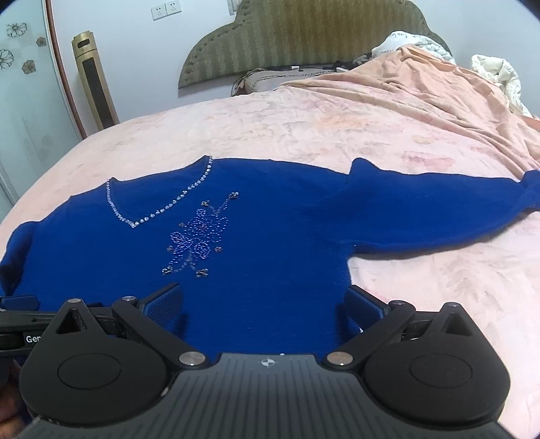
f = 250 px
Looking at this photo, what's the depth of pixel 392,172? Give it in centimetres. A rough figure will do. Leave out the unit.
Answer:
27
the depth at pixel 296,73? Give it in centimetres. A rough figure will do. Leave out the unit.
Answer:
115
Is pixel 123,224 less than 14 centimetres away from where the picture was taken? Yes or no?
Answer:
no
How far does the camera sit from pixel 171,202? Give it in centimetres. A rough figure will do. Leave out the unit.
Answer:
28
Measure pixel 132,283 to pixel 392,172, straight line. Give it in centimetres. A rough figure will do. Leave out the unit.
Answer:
31
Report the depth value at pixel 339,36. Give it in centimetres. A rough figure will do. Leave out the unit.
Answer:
123
